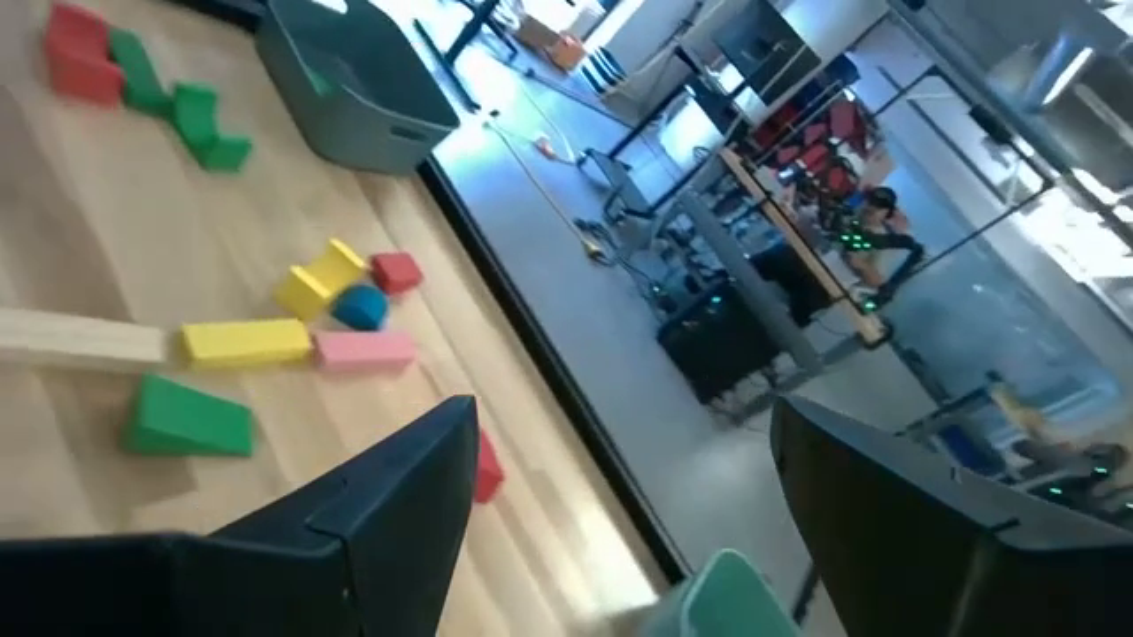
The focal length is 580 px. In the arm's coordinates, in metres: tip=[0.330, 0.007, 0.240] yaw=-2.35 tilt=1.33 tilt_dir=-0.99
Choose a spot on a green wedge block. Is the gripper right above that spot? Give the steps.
Green wedge block: pixel (190, 423)
Where the gripper would land: below the picture
Error right in the picture: about -0.064 m
Error up in the picture: about 0.120 m
Picture right, in the arm's axes = (cos(yaw), sin(yaw)) = (cos(-2.35), sin(-2.35)) = (-0.703, -0.711)
Picture up, in the arm's axes = (-sin(yaw), cos(yaw)) = (0.711, -0.703)
Move = error right * picture right + error up * picture up = -0.064 * (-0.703, -0.711) + 0.120 * (0.711, -0.703) = (0.130, -0.039) m
New position = tip + move = (0.330, 0.007) + (0.130, -0.039) = (0.460, -0.032) m
Length of the move = sqrt(0.130^2 + (-0.039)^2) = 0.136 m
Lined up (within 0.02 m)? 0.136 >= 0.02, so no
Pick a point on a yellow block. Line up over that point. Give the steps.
Yellow block: pixel (261, 342)
Where the gripper would land: below the picture
Error right in the picture: about -0.058 m
Error up in the picture: about 0.192 m
Picture right, in the arm's axes = (cos(yaw), sin(yaw)) = (cos(-2.35), sin(-2.35)) = (-0.703, -0.711)
Picture up, in the arm's axes = (-sin(yaw), cos(yaw)) = (0.711, -0.703)
Move = error right * picture right + error up * picture up = -0.058 * (-0.703, -0.711) + 0.192 * (0.711, -0.703) = (0.177, -0.094) m
New position = tip + move = (0.330, 0.007) + (0.177, -0.094) = (0.507, -0.087) m
Length of the move = sqrt(0.177^2 + (-0.094)^2) = 0.200 m
Lined up already (within 0.02 m)? 0.200 >= 0.02, so no
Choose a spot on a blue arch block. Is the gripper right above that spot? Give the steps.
Blue arch block: pixel (360, 306)
Where the gripper would land: below the picture
Error right in the picture: about -0.014 m
Error up in the picture: about 0.263 m
Picture right, in the arm's axes = (cos(yaw), sin(yaw)) = (cos(-2.35), sin(-2.35)) = (-0.703, -0.711)
Picture up, in the arm's axes = (-sin(yaw), cos(yaw)) = (0.711, -0.703)
Move = error right * picture right + error up * picture up = -0.014 * (-0.703, -0.711) + 0.263 * (0.711, -0.703) = (0.197, -0.175) m
New position = tip + move = (0.330, 0.007) + (0.197, -0.175) = (0.527, -0.168) m
Length of the move = sqrt(0.197^2 + (-0.175)^2) = 0.264 m
Lined up (within 0.02 m)? 0.264 >= 0.02, so no
